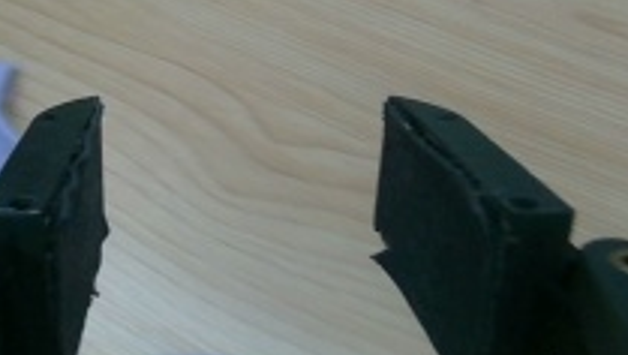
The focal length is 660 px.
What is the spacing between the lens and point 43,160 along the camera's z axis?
0.077 meters

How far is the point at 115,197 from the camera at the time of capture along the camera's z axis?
8.13 inches

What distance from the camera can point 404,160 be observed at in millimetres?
95

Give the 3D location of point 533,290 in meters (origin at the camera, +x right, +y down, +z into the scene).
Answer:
(0.023, 0.012, 0.078)

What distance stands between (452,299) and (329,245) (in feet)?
0.385

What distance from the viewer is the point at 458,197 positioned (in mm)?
82

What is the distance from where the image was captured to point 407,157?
0.311 feet

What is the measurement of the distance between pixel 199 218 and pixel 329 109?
6.0 centimetres

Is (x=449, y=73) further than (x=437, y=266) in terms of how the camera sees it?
Yes

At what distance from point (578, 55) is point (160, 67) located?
0.491 feet

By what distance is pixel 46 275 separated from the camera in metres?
0.068

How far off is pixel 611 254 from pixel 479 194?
0.045ft

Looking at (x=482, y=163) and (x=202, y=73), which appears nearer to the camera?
(x=482, y=163)

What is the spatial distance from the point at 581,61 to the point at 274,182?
0.389 ft

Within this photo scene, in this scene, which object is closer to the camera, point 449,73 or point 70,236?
point 70,236

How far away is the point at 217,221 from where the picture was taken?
0.205 metres

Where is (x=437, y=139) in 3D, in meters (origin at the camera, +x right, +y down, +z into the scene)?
(0.016, -0.005, 0.090)

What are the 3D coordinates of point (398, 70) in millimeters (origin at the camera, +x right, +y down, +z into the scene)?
(29, -39, 241)

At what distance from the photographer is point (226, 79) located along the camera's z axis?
0.773 ft

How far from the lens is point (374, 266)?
20.0 cm
